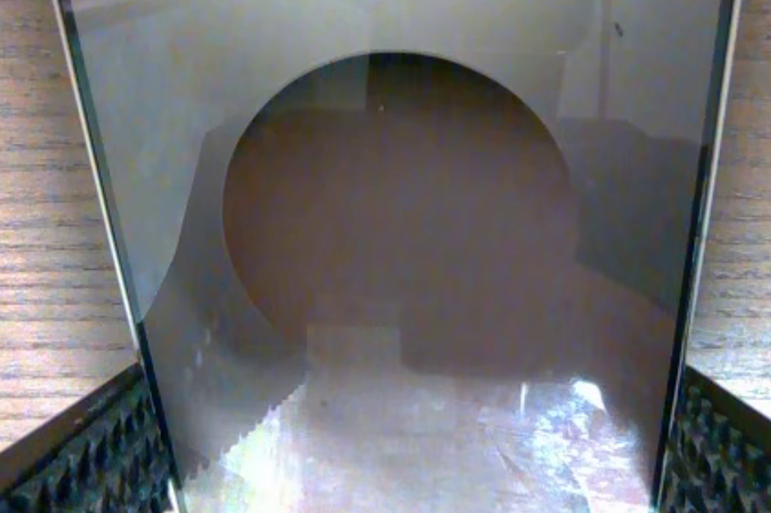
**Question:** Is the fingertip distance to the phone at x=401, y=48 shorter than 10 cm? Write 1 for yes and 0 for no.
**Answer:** 1

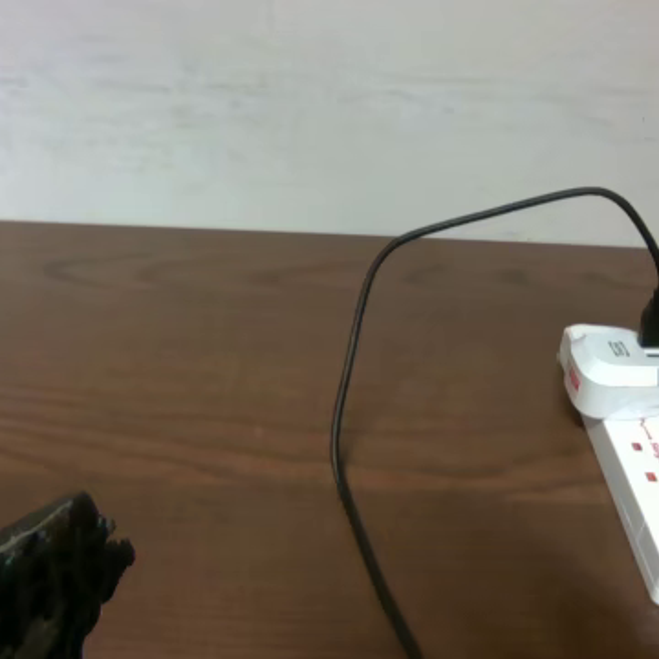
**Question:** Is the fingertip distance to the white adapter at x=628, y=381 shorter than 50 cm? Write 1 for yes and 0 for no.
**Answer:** 1

